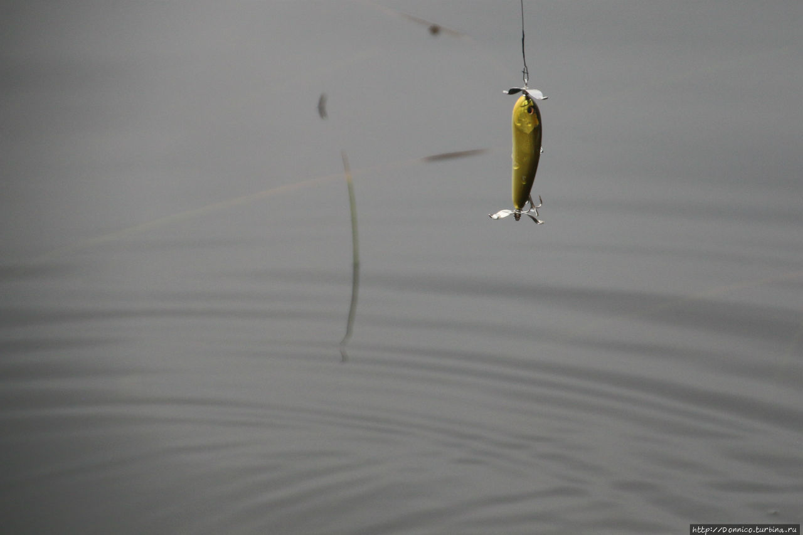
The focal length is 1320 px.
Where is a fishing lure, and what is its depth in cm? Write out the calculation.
Pixel: (525, 153)
Edges: (521, 217), (525, 84)
Apparent span = √((525 - 521)² + (217 - 84)²) = 133 px
Real span ≈ 9.2 cm
Depth = focal length · real span / apparent span = 1320 · 9.2 / 133 = 91.3 cm
